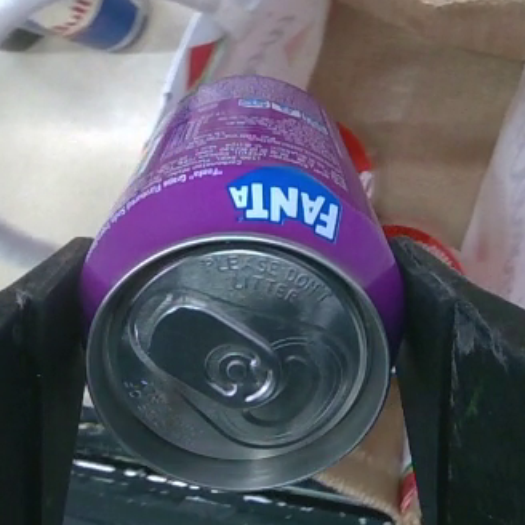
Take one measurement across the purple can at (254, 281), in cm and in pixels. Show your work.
Real span ≈ 5.7 cm
Edges: (83, 296), (397, 270)
Span in the image = √((397 − 83)² + (296 − 270)²) = 315 px
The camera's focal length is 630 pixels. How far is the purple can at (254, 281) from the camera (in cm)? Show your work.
Depth = focal length × real span / span in the image = 630 × 5.7 / 315 = 11.4 cm
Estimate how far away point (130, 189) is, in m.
0.13
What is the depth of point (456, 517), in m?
0.09
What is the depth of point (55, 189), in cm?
43.5
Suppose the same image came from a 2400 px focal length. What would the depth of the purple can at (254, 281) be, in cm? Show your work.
Depth = focal length × real span / span in the image = 2400 × 5.7 / 315 = 43.4 cm
